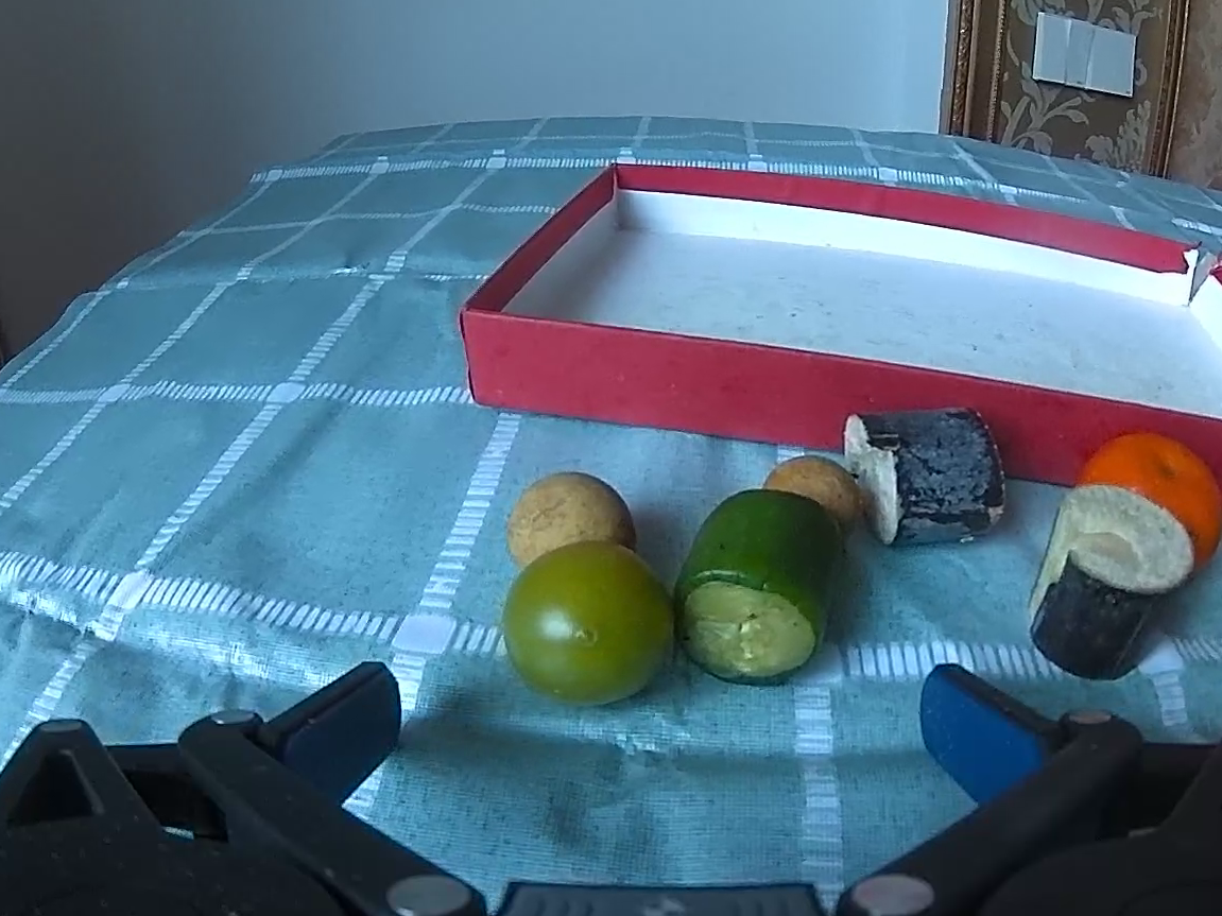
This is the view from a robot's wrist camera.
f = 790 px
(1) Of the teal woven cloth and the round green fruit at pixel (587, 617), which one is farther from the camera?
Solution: teal woven cloth
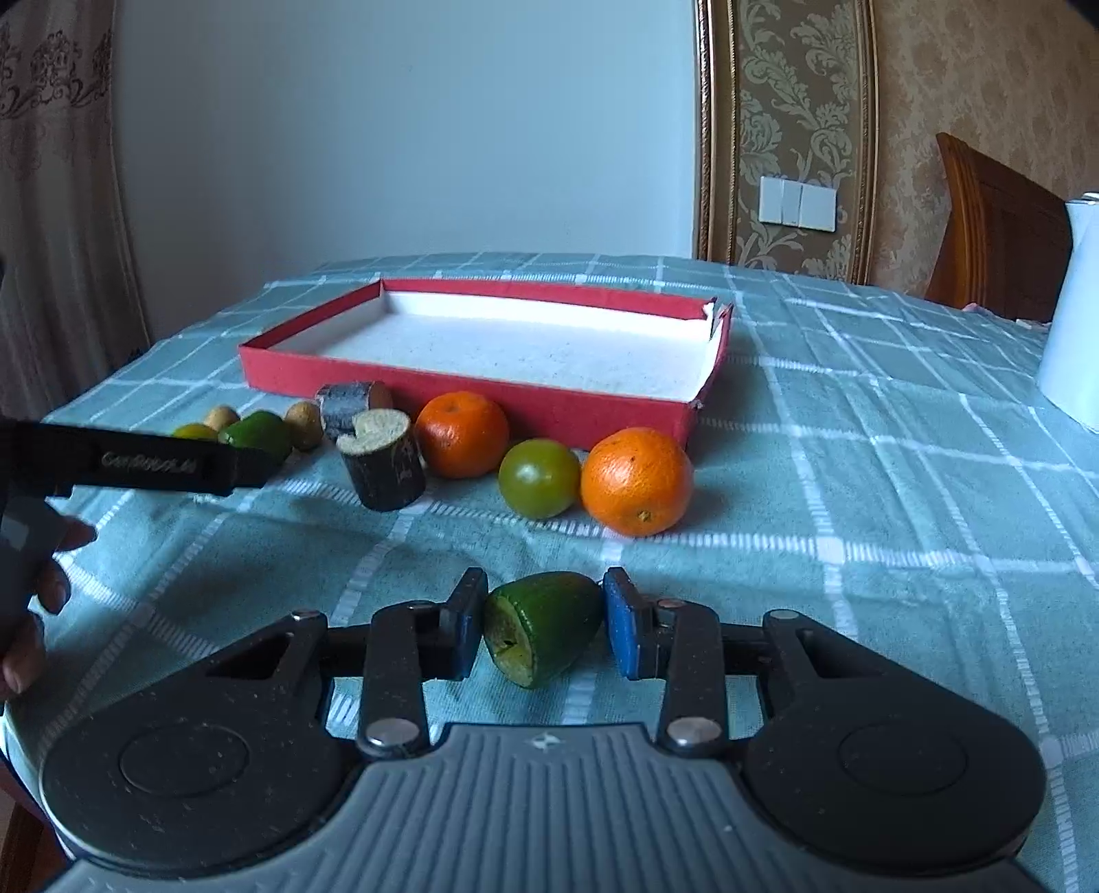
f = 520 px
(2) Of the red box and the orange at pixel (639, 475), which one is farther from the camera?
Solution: red box
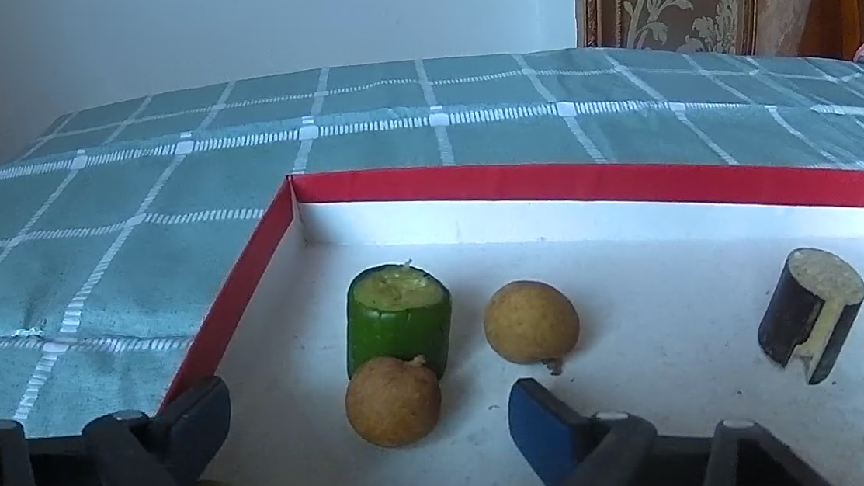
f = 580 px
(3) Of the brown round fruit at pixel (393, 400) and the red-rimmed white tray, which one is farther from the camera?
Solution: red-rimmed white tray
